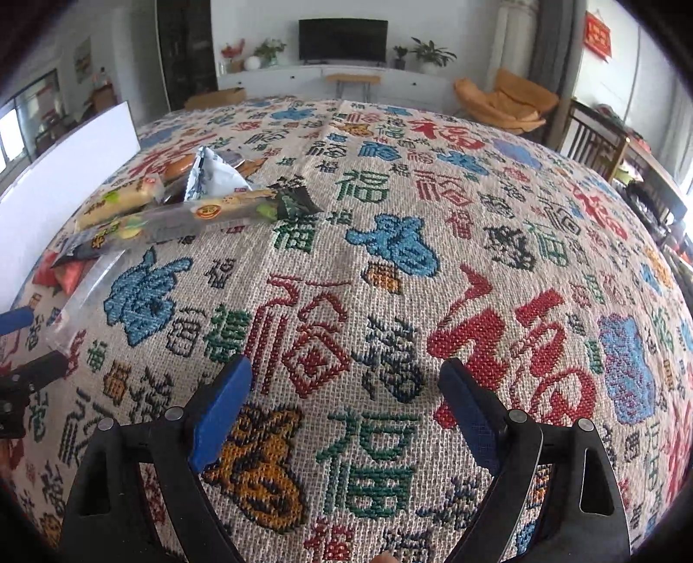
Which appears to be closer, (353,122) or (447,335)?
(447,335)

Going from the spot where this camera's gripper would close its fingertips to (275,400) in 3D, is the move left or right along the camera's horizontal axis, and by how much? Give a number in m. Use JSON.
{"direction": "left", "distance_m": 0.030}

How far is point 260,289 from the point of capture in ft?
0.470

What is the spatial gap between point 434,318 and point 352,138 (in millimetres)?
245

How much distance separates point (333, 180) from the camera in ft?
0.715

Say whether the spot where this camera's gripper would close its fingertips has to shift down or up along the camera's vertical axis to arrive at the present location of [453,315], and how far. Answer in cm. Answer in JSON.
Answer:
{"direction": "up", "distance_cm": 2.1}

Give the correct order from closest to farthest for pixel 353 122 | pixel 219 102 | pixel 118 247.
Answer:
1. pixel 118 247
2. pixel 353 122
3. pixel 219 102

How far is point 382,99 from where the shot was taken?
2077mm

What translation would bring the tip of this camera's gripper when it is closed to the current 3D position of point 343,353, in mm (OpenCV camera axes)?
(-1, -6, -8)

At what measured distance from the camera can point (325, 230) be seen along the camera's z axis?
17.5cm

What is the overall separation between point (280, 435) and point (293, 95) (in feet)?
9.460

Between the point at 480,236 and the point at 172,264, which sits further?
the point at 480,236

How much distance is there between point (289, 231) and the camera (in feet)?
0.568

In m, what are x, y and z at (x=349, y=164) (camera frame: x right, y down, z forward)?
(0.006, -0.116, 0.236)

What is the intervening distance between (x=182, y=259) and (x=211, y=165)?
2.93 inches

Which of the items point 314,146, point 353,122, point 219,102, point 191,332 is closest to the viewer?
point 191,332

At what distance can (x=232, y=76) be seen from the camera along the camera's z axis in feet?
6.543

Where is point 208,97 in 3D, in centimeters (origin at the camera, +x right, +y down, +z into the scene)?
(-134.4, -189.4, 192.1)

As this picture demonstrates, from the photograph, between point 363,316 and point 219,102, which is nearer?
point 363,316

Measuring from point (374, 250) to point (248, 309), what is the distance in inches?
3.27

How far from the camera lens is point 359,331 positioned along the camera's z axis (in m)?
0.128

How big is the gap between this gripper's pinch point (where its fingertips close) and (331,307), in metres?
0.028

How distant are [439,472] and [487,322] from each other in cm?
8.4

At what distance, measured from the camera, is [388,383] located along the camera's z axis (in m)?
0.113

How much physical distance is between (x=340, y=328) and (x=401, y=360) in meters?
0.033

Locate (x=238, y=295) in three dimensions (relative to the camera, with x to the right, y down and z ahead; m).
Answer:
(-0.057, 0.005, 0.140)

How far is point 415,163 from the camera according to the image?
245 millimetres
